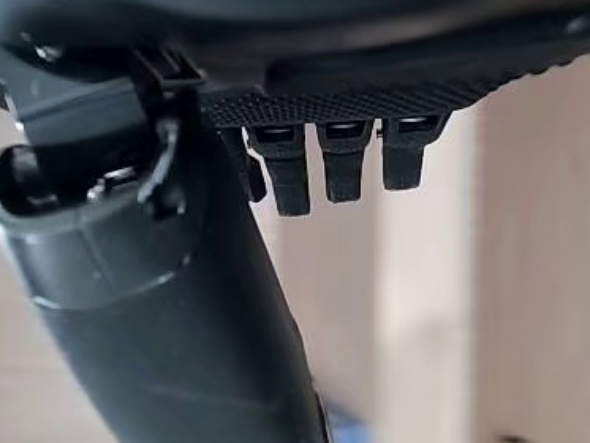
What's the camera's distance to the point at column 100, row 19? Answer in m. 0.051
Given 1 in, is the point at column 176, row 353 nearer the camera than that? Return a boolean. False
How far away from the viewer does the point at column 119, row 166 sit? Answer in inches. 2.5
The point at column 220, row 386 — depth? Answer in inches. 2.8
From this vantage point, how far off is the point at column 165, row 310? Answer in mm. 66
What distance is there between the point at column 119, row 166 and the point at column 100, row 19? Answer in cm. 1.9
